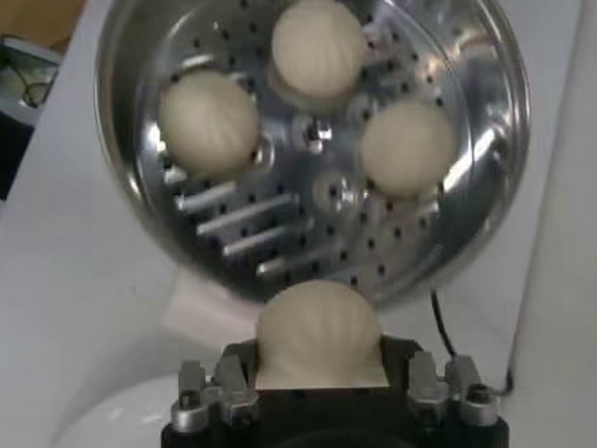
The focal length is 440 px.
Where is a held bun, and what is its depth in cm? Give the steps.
Location: (319, 331)
Endpoints: (257, 335), (382, 333)
Size in the image = √((382 − 257)² + (335 − 333)²) = 125 px
True size ≈ 6.7 cm
Distance = focal length × true size ÷ size in the image = 440 × 6.7 ÷ 125 = 23.6 cm
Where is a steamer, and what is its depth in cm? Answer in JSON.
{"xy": [141, 201], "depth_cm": 27.6}
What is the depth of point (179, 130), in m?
0.316
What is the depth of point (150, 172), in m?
0.342
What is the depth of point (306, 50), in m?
0.335
